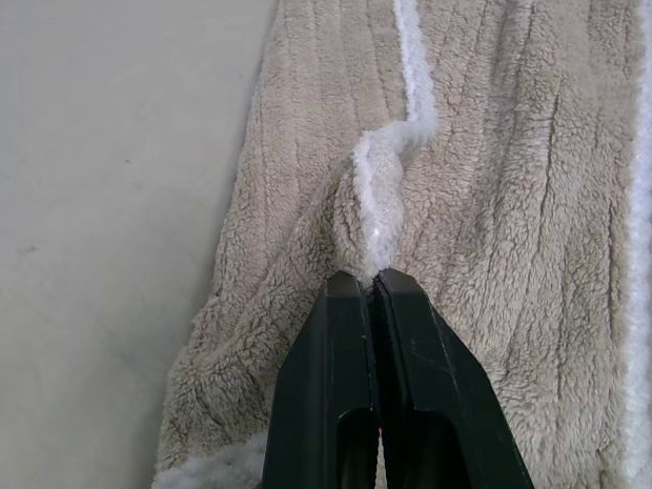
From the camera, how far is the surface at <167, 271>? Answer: About 15.2 centimeters
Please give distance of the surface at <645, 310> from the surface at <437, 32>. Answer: About 12.0 centimeters
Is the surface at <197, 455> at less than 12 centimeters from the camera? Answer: Yes
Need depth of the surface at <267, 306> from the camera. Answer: About 10.2 centimeters
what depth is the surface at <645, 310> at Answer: About 10.2 centimeters
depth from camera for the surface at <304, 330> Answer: About 7.1 centimeters
